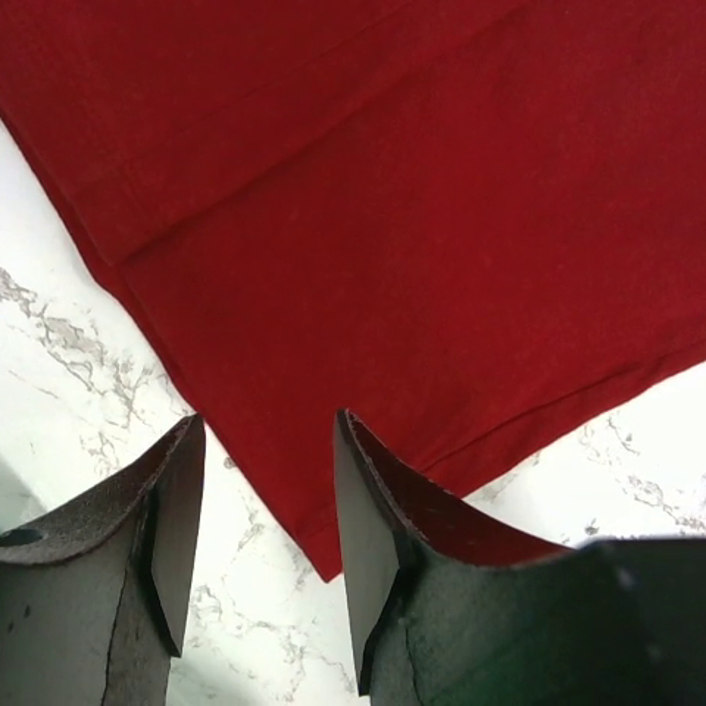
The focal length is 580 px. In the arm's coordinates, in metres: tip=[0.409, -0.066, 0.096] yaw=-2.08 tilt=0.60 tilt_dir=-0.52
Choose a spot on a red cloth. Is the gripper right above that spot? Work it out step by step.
Red cloth: pixel (443, 219)
Going straight down, the gripper lands at: (267, 346)
Gap right in the picture ≈ 0.066 m
Gap up in the picture ≈ 0.047 m
Picture right, in the arm's axes = (cos(yaw), sin(yaw)) = (cos(-2.08), sin(-2.08)) = (-0.487, -0.873)
Picture up, in the arm's axes = (-sin(yaw), cos(yaw)) = (0.873, -0.487)
Move = gap right × picture right + gap up × picture up = 0.066 × (-0.487, -0.873) + 0.047 × (0.873, -0.487) = (0.009, -0.081) m
Target = tip + move = (0.409, -0.066) + (0.009, -0.081) = (0.418, -0.147) m
Length of the move = √(0.009² + (-0.081)²) = 0.081 m
Lined up (within 0.02 m)? 0.081 ≥ 0.02, so no
